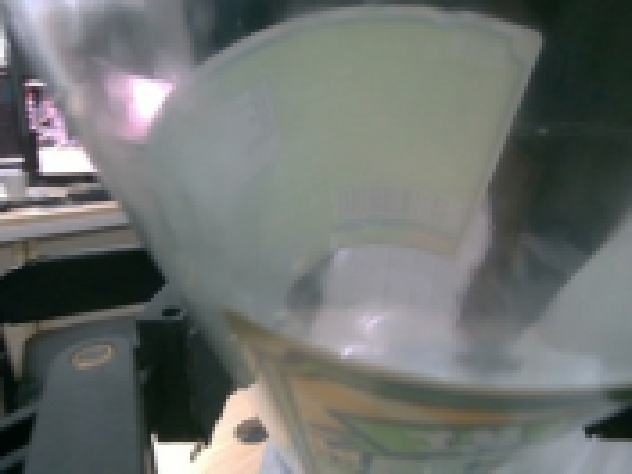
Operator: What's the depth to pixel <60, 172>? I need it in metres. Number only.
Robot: 1.74
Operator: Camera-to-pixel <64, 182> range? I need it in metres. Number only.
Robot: 1.79
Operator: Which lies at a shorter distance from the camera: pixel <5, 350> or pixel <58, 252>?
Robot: pixel <5, 350>
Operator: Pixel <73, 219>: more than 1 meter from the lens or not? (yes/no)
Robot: Yes
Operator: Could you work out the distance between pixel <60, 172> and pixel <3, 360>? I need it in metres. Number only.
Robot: 0.94
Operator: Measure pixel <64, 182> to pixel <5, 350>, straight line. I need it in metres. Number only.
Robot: 0.95
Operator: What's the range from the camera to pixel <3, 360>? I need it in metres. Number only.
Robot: 1.02
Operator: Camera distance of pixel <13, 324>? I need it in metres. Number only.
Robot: 0.97
